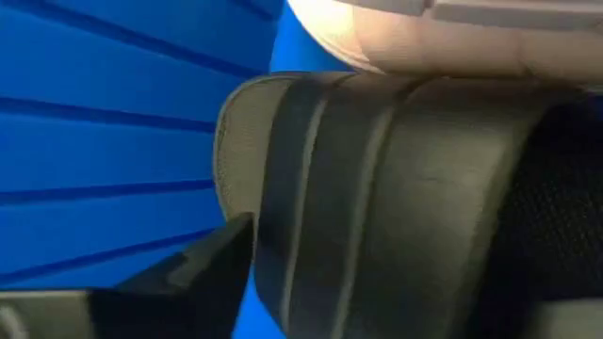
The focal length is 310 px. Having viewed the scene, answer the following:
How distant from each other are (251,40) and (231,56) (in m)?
0.015

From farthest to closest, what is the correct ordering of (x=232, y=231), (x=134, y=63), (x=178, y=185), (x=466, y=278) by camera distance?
(x=178, y=185)
(x=134, y=63)
(x=232, y=231)
(x=466, y=278)

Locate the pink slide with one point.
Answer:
(424,39)

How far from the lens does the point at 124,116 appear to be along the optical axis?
12.2 cm

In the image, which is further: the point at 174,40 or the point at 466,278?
the point at 174,40

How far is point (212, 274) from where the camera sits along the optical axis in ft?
0.226

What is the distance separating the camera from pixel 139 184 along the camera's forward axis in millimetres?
136

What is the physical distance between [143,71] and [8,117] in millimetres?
45

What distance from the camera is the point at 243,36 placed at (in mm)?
151

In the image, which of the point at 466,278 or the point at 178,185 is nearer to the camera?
the point at 466,278

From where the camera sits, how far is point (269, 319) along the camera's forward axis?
17.1 centimetres

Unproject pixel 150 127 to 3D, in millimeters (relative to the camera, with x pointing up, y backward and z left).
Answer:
(19, -131, 66)

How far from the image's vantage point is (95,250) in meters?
0.130

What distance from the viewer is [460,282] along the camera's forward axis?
64 millimetres

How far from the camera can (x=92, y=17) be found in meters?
0.103

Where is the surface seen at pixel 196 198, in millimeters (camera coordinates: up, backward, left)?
(-14, -163, 58)

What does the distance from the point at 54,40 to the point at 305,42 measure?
100mm
